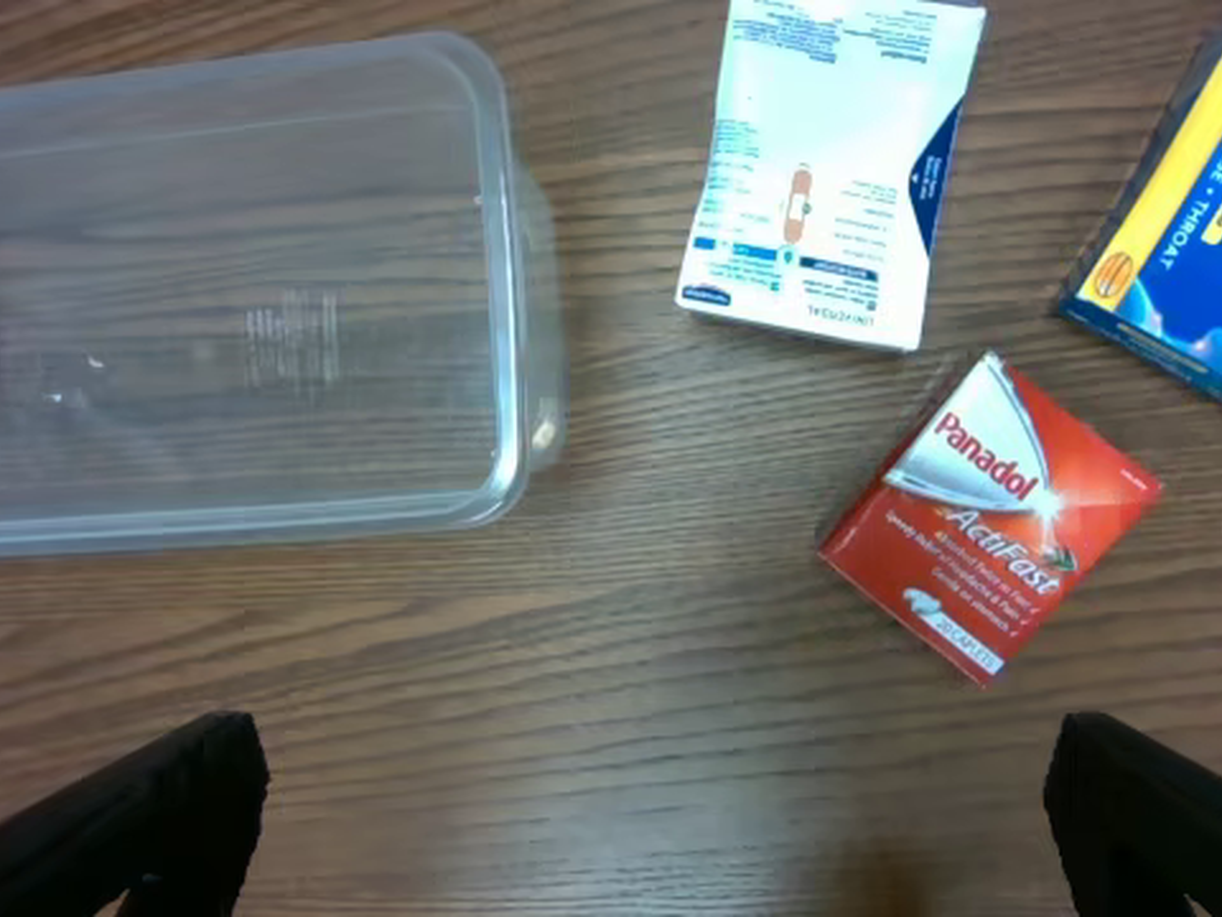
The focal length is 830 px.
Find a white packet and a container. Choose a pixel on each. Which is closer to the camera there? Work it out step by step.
White packet: at (841, 67), depth ≈ 26.1 cm
Container: at (235, 238), depth ≈ 33.3 cm
Compare the depths: 26.1 < 33.3
Closer: white packet
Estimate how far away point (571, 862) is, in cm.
32.2
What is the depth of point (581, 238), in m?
0.314
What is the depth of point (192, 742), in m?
0.083
